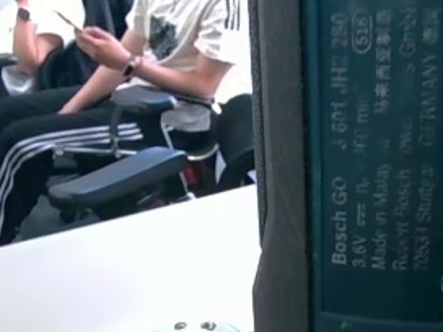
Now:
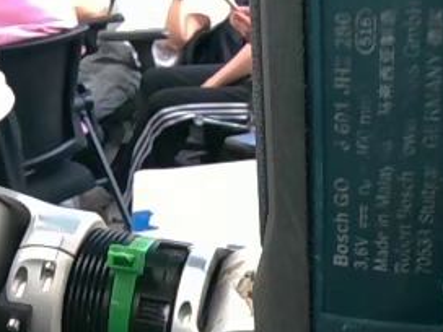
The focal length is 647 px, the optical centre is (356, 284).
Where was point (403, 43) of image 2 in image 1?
moved
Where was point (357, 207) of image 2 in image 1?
moved
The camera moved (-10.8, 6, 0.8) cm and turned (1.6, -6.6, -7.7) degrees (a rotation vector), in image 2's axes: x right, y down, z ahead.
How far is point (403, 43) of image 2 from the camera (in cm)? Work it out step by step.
Same point in image 1: it moved, so can't triangulate
Depth by eye: about 5.6 cm
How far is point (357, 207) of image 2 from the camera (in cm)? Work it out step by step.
Same point in image 1: it moved, so can't triangulate
Depth by eye: about 6.0 cm
